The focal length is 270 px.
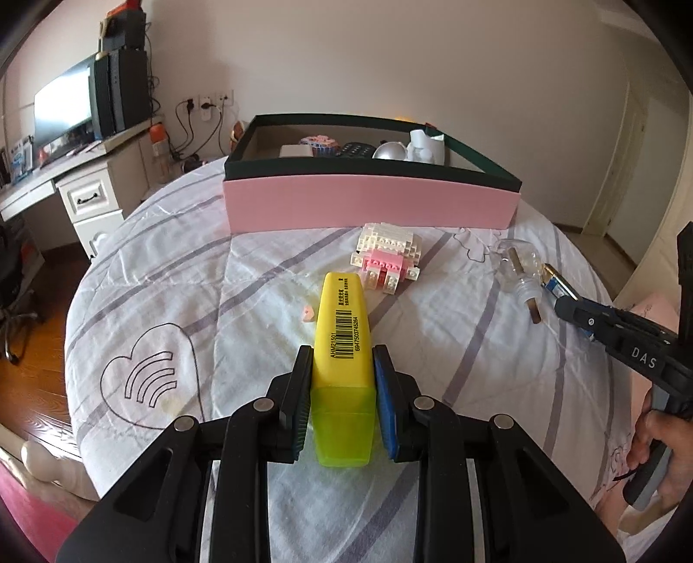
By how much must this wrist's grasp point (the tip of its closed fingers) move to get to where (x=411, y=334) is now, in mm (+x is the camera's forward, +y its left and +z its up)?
(10, -39, 7)

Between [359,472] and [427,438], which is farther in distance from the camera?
[359,472]

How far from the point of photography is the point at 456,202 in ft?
0.708

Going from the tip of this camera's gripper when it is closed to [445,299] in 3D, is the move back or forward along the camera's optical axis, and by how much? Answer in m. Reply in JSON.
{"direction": "forward", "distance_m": 0.033}

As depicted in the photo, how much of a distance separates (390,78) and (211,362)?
1.421m

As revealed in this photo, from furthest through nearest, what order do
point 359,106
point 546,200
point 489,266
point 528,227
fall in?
point 546,200 > point 359,106 > point 528,227 > point 489,266

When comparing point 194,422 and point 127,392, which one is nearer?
point 194,422

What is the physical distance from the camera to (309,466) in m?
0.087

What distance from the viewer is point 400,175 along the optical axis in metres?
0.192

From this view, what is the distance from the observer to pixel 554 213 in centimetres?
184.9

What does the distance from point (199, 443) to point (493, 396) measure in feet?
0.432

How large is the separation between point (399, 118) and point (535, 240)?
1.101m

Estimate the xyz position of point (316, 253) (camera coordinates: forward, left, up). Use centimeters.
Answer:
(18.3, 1.6, 2.1)

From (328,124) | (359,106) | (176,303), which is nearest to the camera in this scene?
(176,303)

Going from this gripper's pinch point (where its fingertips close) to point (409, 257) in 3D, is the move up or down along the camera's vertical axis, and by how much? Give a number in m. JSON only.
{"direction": "up", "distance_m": 0.052}

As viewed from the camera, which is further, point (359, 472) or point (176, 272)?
point (176, 272)

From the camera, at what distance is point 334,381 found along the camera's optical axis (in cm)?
9.4

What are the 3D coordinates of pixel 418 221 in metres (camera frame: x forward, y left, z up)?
(0.224, -0.069, 0.055)

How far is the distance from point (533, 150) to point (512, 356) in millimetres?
2083

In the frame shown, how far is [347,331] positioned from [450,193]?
0.166m

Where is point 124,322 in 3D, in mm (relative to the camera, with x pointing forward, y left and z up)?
(121, 129, -23)

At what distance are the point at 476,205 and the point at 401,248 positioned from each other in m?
0.120

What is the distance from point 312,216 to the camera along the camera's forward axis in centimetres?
20.3

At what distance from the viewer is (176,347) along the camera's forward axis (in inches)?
4.63

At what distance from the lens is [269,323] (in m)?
0.137

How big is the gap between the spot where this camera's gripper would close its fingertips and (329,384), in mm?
37

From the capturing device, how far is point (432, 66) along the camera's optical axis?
0.975 meters
